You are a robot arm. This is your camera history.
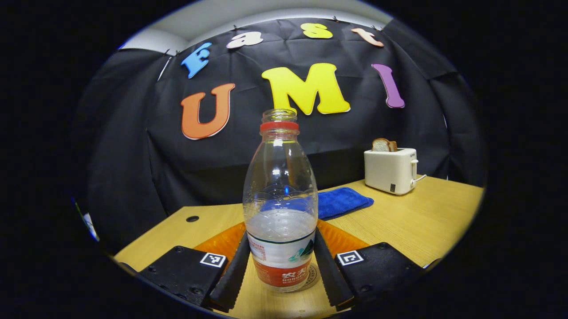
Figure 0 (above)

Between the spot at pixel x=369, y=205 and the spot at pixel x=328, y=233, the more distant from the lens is the spot at pixel x=369, y=205.
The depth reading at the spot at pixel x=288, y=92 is 512 mm.
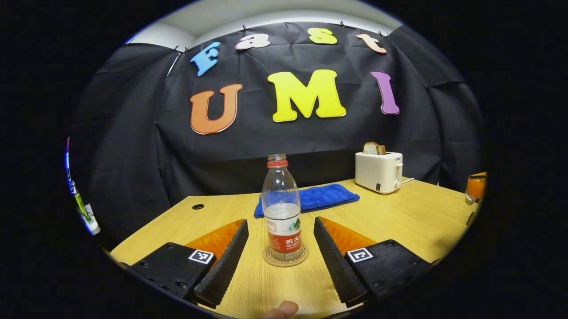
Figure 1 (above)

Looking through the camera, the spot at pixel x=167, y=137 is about 564 mm away.
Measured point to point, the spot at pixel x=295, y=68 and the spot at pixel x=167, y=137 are 778 mm apart.
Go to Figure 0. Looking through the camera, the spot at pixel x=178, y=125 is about 516 mm away.
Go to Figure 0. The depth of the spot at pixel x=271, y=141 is 99 mm.
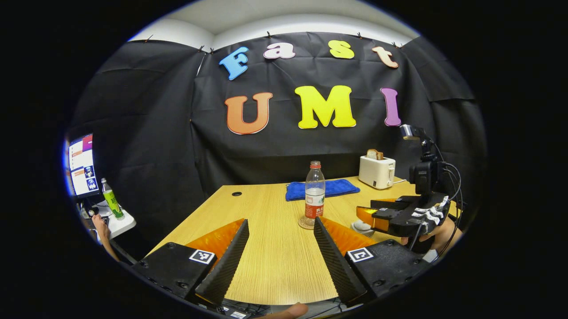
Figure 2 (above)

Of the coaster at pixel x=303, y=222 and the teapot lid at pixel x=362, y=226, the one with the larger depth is the coaster.
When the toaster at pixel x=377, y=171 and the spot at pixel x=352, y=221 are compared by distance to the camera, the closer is the spot at pixel x=352, y=221.
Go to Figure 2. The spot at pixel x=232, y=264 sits 74 mm from the camera.
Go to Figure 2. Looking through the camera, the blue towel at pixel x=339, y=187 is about 592 mm away.
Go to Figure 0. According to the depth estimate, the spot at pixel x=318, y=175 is 547 mm from the camera.
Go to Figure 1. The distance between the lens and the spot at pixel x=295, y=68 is 555 mm.
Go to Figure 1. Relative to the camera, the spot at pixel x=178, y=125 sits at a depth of 570 mm.
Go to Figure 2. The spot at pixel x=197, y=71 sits 693 mm from the camera.
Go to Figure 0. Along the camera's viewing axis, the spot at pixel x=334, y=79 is 487 mm out.
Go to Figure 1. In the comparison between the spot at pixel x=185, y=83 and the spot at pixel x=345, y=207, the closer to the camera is the spot at pixel x=345, y=207.
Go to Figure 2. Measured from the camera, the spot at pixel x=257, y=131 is 779 mm away.
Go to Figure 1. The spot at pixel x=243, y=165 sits 610 mm from the camera.
